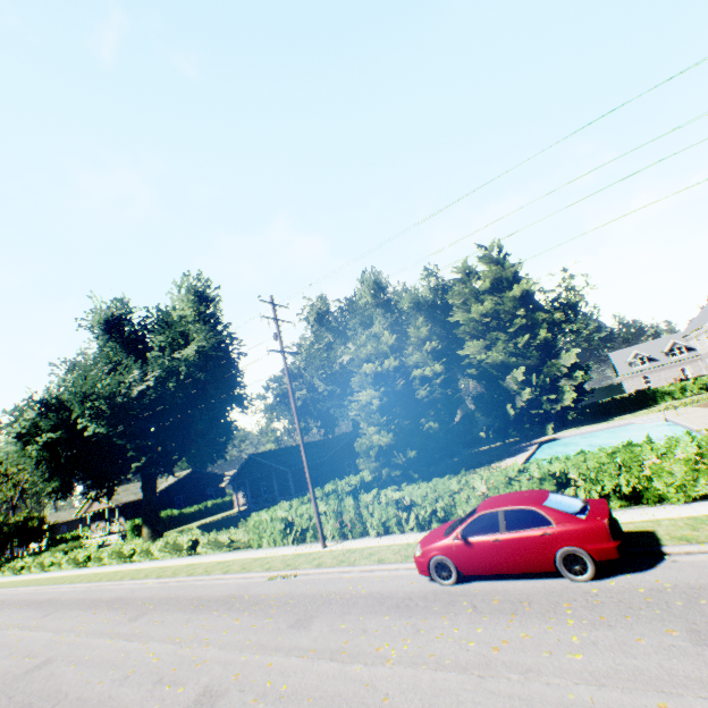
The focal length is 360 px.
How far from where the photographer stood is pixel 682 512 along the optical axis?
945cm

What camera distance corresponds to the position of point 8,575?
1511 inches

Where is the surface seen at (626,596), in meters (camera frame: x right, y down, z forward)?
(5.02, 4.46, 6.60)

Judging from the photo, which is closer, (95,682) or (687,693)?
(687,693)

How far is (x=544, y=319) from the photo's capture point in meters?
43.5

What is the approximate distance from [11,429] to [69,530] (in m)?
70.1

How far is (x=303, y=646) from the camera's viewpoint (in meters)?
7.82

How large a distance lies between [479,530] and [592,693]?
4075mm

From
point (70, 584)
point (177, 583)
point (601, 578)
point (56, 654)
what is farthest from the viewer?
point (70, 584)

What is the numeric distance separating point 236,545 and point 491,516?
16834mm

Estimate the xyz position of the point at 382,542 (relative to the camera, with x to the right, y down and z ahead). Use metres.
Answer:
(1.12, 7.29, 13.88)

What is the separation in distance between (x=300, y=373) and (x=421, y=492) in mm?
38196

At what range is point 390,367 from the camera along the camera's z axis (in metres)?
32.1

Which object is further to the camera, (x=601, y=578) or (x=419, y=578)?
(x=419, y=578)

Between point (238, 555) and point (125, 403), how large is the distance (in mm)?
15487

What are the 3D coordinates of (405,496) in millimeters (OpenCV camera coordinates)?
(2083, 5745, 14506)

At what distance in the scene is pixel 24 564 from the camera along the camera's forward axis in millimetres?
36606

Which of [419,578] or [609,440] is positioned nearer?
[419,578]

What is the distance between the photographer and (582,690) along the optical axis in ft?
15.6

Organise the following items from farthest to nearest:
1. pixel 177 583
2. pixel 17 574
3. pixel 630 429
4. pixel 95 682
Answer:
pixel 17 574 → pixel 630 429 → pixel 177 583 → pixel 95 682

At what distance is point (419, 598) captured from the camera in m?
8.66

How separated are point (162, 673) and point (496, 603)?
765cm

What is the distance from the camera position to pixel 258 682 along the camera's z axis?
22.6 ft
